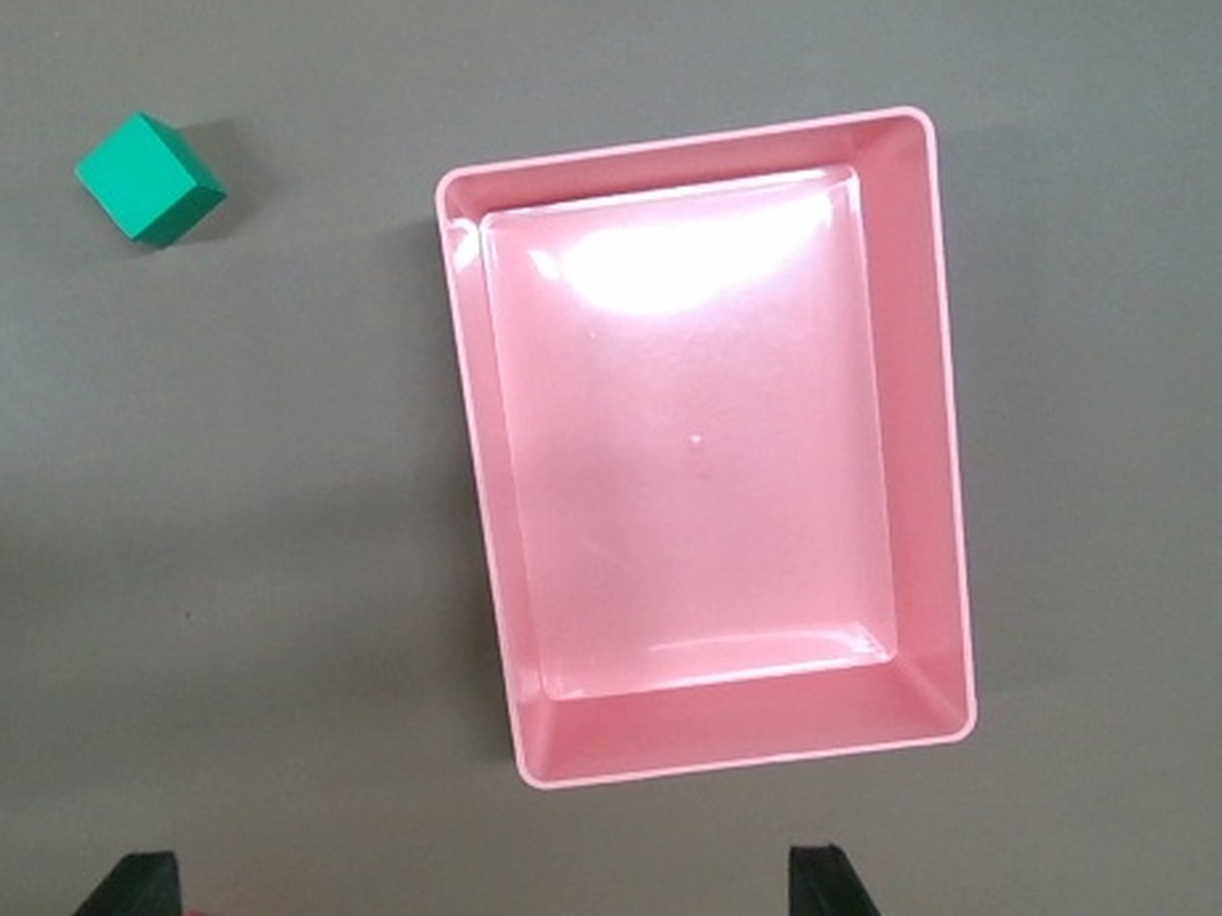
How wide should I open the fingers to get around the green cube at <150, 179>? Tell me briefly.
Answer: Roughly 5.9 centimeters.
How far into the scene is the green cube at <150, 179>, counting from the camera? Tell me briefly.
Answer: The green cube at <150, 179> sits about 54.8 centimeters away.
